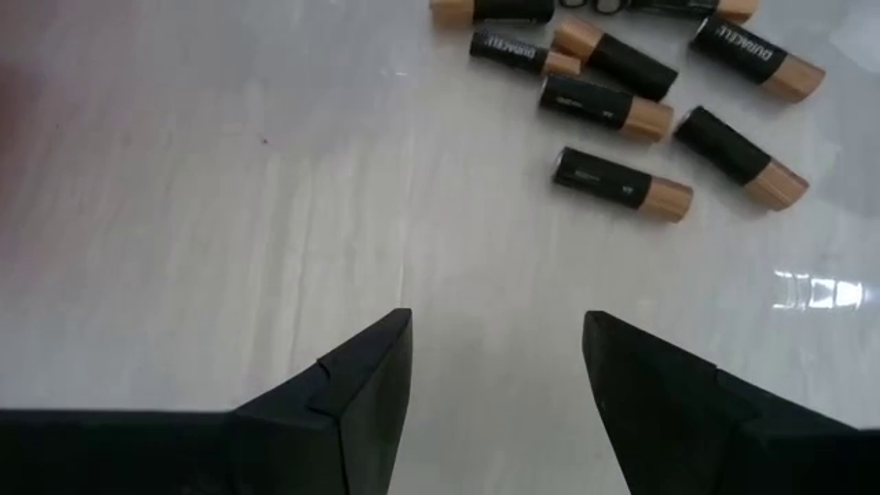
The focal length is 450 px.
Q1. How big is the small battery at <732, 46> along its longest side? Tell me briefly.
A1. My estimate is 4.9 centimetres.

Q2. Tell me the distance from the viewpoint to the small battery at <732, 46>. Tell me briefly.
A2. The depth is 17.1 centimetres.

